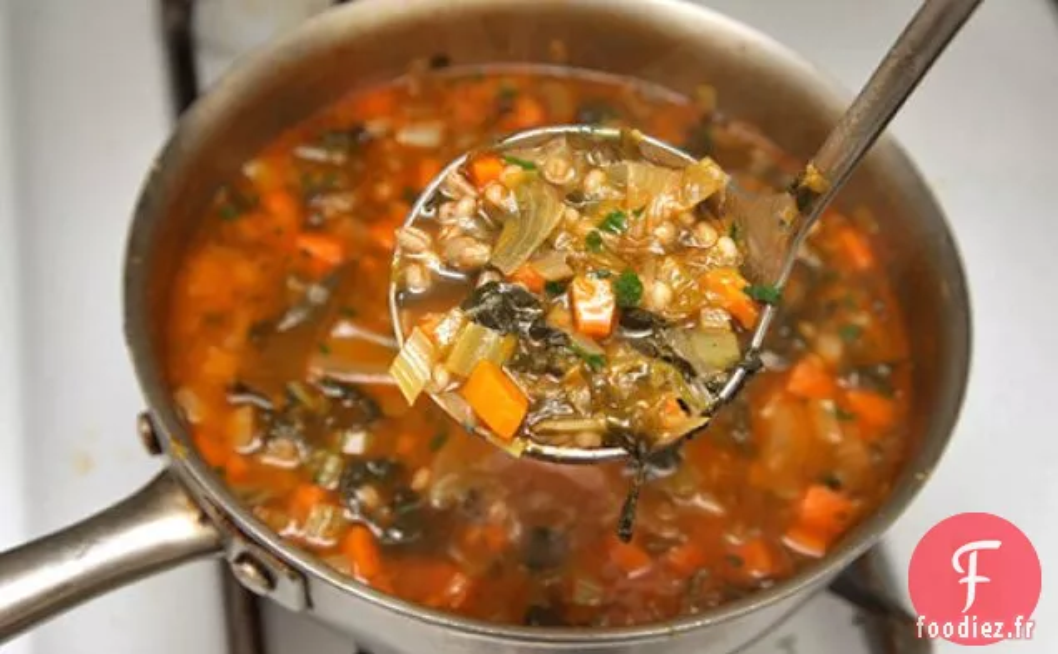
Q1. i need the depth for the spot at column 854, row 127
A1. 18.1 inches

Q2. Estimate, in the real 3D scene, the distance from the diced carrot @ column 496, row 398 to the chopped onion @ column 528, row 225.
A2. 1.9 inches

Q3. When you look at this photo, can you tell me which of the two, the spot at column 812, row 366 or the diced carrot @ column 496, row 398, is positioned farther away from the camera that took it?
A3. the spot at column 812, row 366

Q4. If I'm looking through this camera, how far away is the chopped onion @ column 528, row 225?
A4. 18.6 inches

Q5. what is distance of the spot at column 599, row 356 to the camera
A5. 17.8 inches

Q6. Determine the distance from the spot at column 127, row 405 to the spot at column 854, row 127.
A6. 8.0 inches

